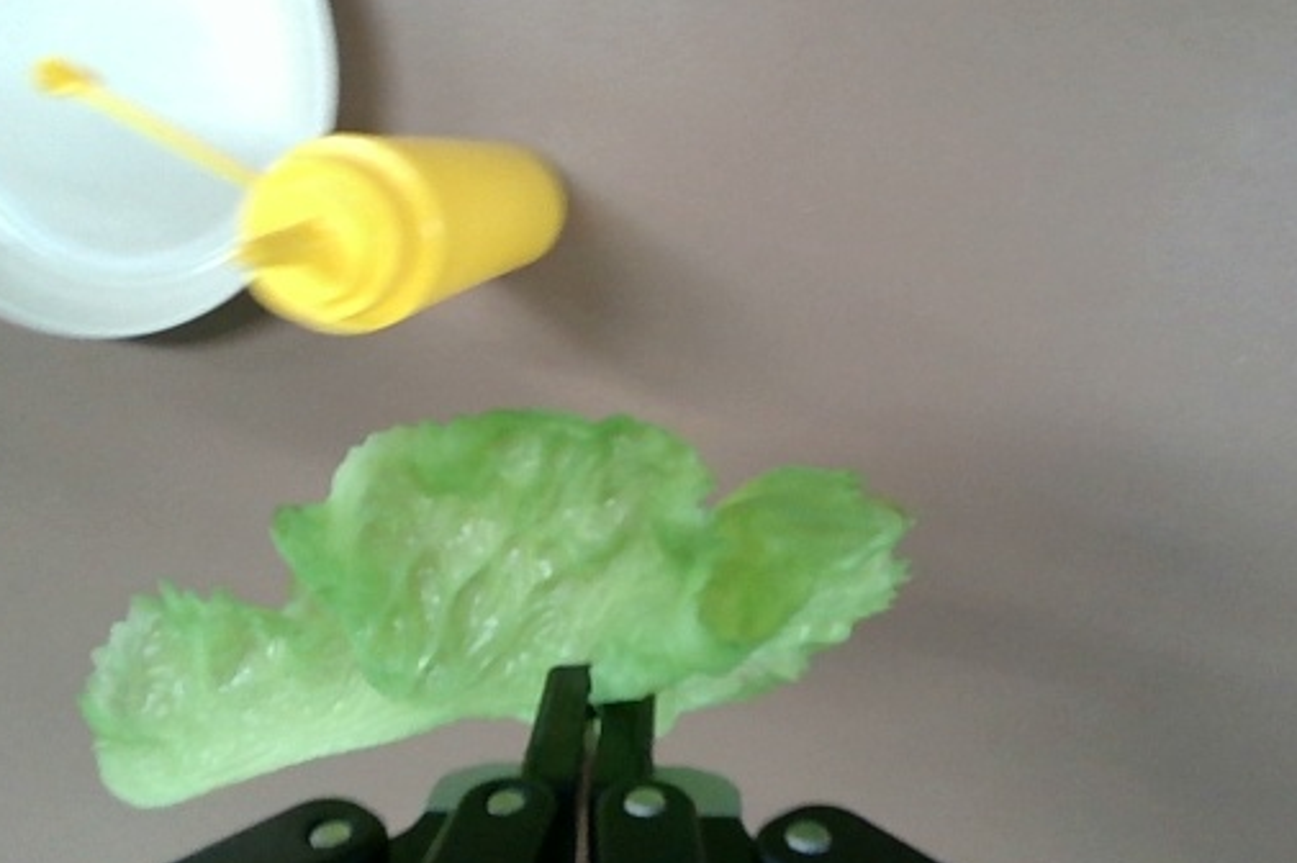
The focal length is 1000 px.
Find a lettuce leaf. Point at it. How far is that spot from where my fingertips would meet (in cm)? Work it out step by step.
Where the fingertips would meet: pixel (606, 730), depth ≈ 16.4 cm
Lettuce leaf: pixel (486, 550), depth ≈ 15.9 cm
Ahead = object depth - fingertip depth = 15.9 - 16.4 = -0.5 cm
Right of the fingertips ≈ -1.9 cm
Down from the fingertips ≈ -3.1 cm
Straight-line distance = sqrt(ahead^2 + right^2 + down^2) = sqrt((-0.5)^2 + (-1.9)^2 + (-3.1)^2) = 3.7 cm
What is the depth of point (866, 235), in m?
0.35
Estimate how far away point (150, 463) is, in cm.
41.1
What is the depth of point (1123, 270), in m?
0.35
